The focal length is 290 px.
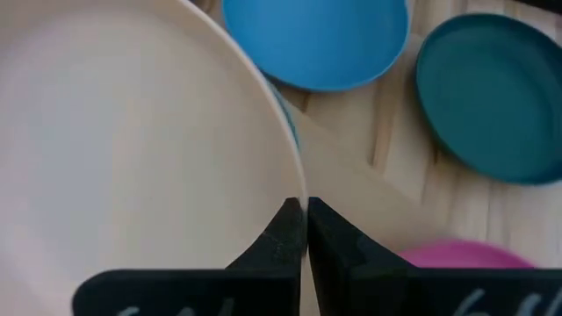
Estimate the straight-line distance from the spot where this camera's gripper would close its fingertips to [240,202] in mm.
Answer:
34

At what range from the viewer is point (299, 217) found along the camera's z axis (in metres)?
0.086

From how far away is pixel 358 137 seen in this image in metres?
0.287

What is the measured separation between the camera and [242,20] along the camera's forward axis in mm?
299

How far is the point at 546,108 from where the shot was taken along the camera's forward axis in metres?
0.311

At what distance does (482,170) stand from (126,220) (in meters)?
0.305

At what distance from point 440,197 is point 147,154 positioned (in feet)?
0.885

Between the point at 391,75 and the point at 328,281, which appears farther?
the point at 391,75

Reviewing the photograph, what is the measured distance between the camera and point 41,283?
13.6 centimetres

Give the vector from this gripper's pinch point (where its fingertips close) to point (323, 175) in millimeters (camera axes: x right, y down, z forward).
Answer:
(24, -6, 123)

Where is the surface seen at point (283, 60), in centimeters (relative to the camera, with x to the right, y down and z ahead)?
(0.2, -10.3, 29.5)

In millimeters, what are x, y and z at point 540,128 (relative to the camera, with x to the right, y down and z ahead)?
(282, -33, 307)

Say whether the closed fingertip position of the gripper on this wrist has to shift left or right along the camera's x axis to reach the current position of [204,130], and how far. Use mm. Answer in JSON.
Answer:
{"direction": "left", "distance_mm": 45}

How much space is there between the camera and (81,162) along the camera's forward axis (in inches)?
5.38

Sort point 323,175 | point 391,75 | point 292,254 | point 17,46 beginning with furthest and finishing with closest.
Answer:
point 391,75, point 323,175, point 17,46, point 292,254

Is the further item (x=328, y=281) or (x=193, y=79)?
(x=193, y=79)

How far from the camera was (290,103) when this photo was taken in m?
0.285

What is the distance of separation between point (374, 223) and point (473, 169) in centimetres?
13.3

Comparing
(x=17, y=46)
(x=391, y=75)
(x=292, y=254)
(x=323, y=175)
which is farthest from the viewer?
(x=391, y=75)

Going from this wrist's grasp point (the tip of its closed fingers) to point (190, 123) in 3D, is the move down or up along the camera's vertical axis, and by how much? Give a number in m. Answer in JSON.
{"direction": "up", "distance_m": 0.035}

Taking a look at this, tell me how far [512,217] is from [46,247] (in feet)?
1.255

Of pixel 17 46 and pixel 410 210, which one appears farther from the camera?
pixel 410 210

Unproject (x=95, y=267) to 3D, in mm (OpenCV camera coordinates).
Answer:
(-92, 54, 140)

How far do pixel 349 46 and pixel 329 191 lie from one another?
172 millimetres

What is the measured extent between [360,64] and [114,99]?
0.794 feet

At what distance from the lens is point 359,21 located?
314 mm

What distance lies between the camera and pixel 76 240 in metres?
0.140
